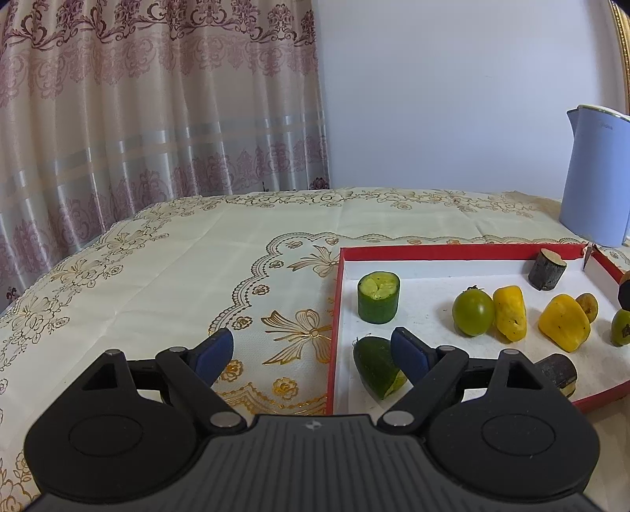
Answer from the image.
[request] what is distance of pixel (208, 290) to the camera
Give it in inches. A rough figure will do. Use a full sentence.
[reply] The image puts pixel (208, 290) at a depth of 12 inches.
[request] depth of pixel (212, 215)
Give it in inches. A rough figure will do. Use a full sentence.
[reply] Pixel (212, 215) lies at roughly 20 inches from the camera.
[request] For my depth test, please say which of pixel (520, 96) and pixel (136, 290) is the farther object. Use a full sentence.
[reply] When pixel (520, 96) and pixel (136, 290) are compared by camera distance, the farther is pixel (520, 96).
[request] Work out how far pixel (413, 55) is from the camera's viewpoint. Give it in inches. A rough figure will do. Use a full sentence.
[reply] The depth of pixel (413, 55) is 34 inches.
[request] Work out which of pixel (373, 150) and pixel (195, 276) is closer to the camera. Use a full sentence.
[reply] Weighing pixel (373, 150) against pixel (195, 276) for camera distance, the nearer is pixel (195, 276).
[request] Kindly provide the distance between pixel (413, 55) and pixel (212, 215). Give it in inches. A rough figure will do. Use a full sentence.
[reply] In the real scene, pixel (413, 55) and pixel (212, 215) are separated by 38 inches, point to point.
